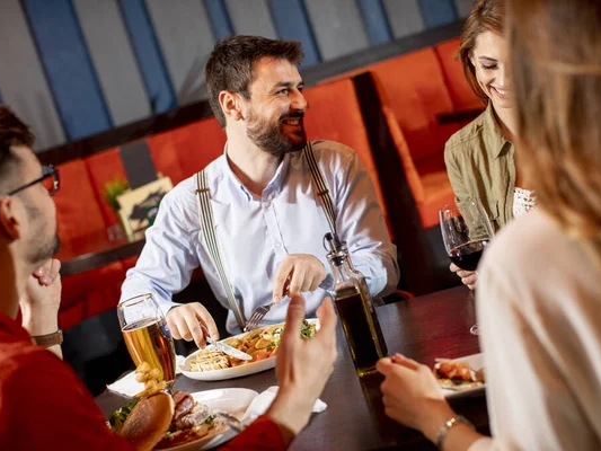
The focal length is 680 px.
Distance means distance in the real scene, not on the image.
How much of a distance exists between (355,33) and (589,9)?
3.79 m

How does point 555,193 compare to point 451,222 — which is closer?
point 555,193

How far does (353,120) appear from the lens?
12.2 ft

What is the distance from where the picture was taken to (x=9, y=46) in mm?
4419

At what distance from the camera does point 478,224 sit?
146cm

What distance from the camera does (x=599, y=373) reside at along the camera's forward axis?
66cm

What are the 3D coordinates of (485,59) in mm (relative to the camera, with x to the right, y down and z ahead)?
(589, -530, 2178)

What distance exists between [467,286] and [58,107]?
11.7 feet

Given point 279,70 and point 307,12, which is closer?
point 279,70

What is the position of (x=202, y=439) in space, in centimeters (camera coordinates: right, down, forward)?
(-17, 37, 119)

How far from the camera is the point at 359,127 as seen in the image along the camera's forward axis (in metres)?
3.73

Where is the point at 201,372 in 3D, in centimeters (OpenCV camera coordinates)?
(-23, 34, 157)

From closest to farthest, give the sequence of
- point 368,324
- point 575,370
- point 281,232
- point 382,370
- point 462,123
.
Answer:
1. point 575,370
2. point 382,370
3. point 368,324
4. point 281,232
5. point 462,123

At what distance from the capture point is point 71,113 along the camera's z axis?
176 inches

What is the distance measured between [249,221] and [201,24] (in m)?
2.22

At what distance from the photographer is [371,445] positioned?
1.01 metres

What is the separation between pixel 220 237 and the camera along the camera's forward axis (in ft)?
8.56

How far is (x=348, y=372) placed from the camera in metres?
1.36

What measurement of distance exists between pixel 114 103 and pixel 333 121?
1.56m

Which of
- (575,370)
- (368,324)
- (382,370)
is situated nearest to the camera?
(575,370)

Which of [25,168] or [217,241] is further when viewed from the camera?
[217,241]

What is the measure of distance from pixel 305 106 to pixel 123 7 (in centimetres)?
225

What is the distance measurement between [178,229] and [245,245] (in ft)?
0.89
